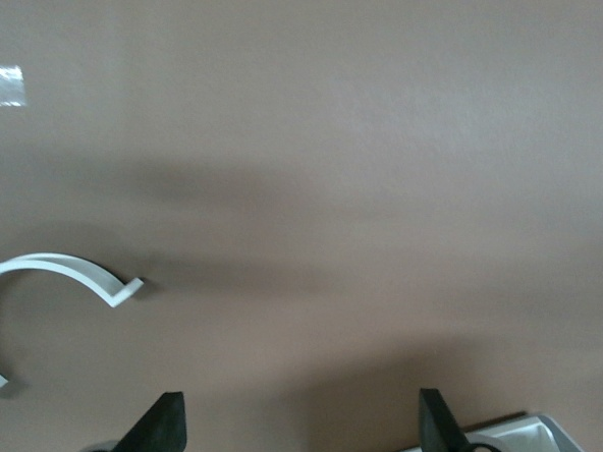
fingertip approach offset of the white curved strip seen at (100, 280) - 0.191 metres
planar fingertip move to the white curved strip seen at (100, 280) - left: 0.196 metres, up: 0.017 metres
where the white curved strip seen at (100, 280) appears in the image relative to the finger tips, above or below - above
